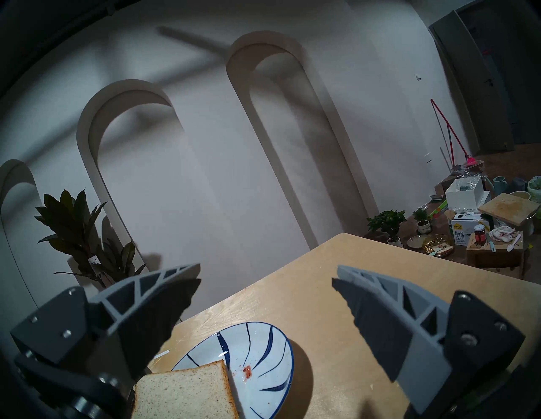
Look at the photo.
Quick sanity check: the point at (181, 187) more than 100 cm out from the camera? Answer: yes
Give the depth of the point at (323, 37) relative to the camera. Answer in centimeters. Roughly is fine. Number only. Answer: 174
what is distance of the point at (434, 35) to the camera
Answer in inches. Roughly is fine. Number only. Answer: 93
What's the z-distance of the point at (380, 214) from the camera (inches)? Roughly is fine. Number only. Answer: 70
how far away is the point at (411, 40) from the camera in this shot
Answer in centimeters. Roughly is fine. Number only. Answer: 229
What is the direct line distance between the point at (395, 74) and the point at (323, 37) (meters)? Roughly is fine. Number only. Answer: 1.12
